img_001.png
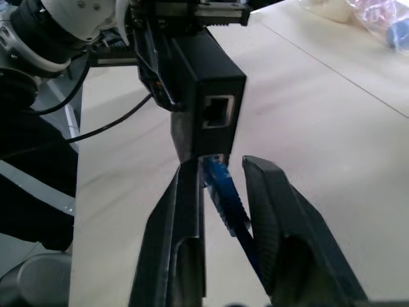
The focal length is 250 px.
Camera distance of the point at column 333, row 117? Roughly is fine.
12 in
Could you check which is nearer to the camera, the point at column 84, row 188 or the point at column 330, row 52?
the point at column 84, row 188
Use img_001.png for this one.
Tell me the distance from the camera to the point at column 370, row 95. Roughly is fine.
12 in
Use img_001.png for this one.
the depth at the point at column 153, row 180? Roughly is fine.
11 in
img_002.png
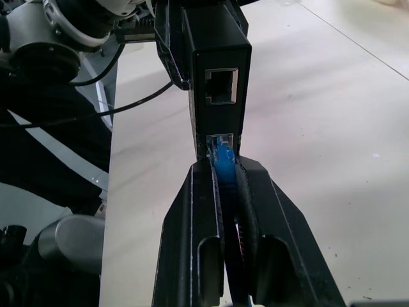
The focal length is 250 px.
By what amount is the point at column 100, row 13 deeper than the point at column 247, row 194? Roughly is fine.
6 in
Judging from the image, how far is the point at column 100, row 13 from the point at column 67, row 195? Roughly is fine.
33 in
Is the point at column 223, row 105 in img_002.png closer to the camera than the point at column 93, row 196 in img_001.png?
yes
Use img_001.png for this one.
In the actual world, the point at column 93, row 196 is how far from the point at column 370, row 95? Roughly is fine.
14 in
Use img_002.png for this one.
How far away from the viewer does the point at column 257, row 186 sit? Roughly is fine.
3 in
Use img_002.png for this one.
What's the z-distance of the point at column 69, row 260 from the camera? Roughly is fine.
14 in
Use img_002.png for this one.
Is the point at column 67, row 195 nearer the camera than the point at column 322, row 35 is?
no
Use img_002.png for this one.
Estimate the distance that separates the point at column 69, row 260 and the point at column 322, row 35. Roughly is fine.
20 in
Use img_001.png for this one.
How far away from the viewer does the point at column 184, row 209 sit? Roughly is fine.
3 in
